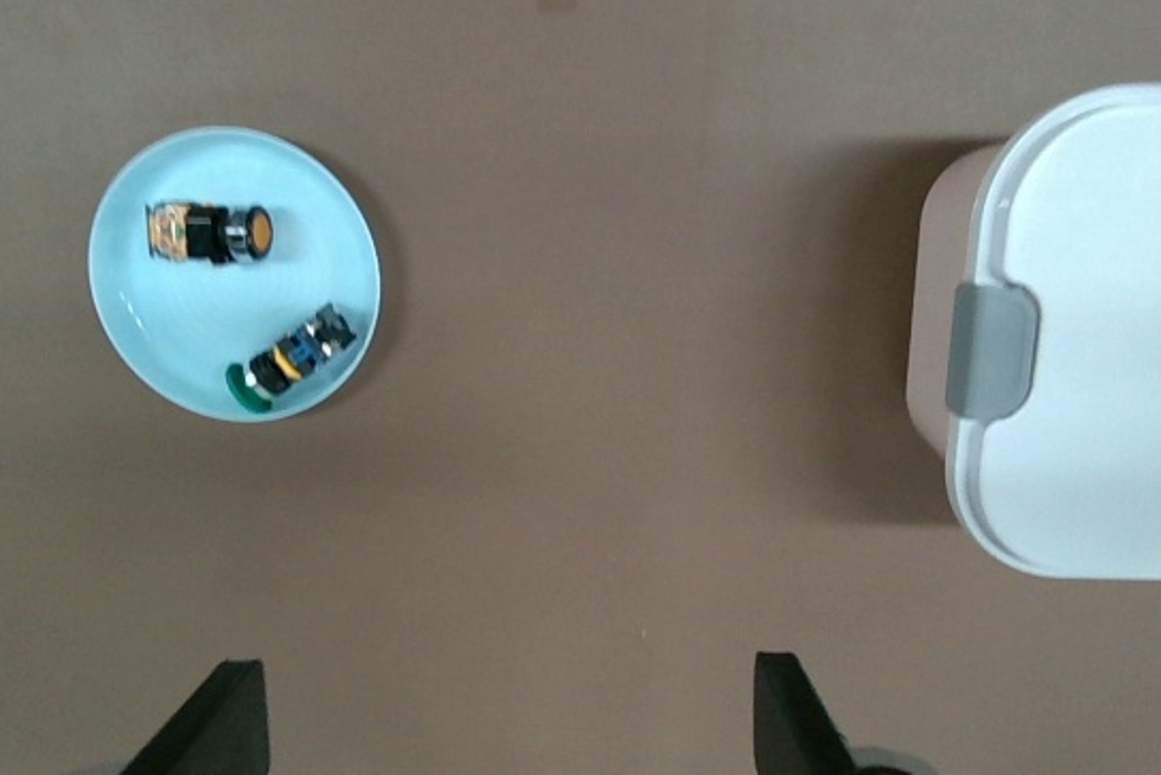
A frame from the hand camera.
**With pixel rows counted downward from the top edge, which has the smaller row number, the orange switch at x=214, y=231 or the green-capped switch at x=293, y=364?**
The orange switch.

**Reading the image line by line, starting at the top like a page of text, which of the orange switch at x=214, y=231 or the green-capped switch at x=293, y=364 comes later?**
The green-capped switch.

